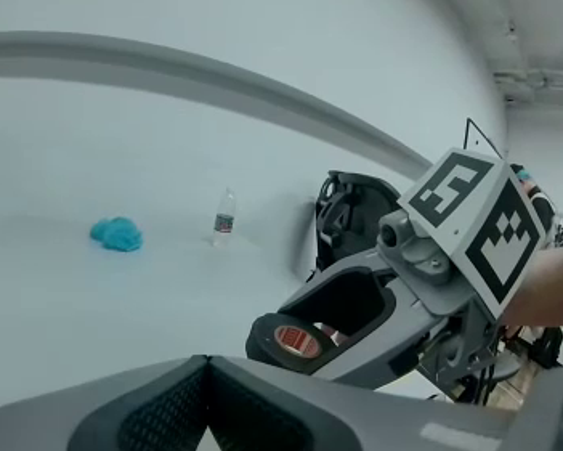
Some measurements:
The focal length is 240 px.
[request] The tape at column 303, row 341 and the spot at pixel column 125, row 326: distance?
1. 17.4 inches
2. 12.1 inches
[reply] 2. 12.1 inches
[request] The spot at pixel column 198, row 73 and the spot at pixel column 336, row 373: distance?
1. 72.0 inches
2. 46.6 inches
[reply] 2. 46.6 inches
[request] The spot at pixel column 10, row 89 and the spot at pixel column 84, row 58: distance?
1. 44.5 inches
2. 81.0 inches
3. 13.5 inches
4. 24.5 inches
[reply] 3. 13.5 inches
